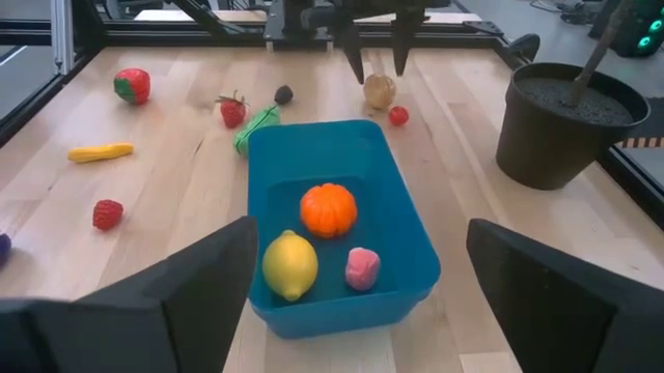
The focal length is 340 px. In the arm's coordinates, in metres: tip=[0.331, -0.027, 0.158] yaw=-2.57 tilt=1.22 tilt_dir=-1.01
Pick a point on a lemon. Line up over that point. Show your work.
Lemon: pixel (288, 263)
Where the gripper would land: below the image
Error right in the image ≈ -0.038 m
Error up in the image ≈ 0.081 m
Image right, in the arm's axes = (cos(yaw), sin(yaw)) = (cos(-2.57), sin(-2.57)) = (-0.841, -0.541)
Image up, in the arm's axes = (-sin(yaw), cos(yaw)) = (0.541, -0.841)
Move = error right · image right + error up · image up = -0.038 · (-0.841, -0.541) + 0.081 · (0.541, -0.841) = (0.076, -0.048) m
Goal = tip + move = (0.331, -0.027) + (0.076, -0.048) = (0.407, -0.075) m
Length of the move = √(0.076² + (-0.048)²) = 0.090 m
Lined up before the move (within 0.02 m)? 0.090 ≥ 0.02, so no
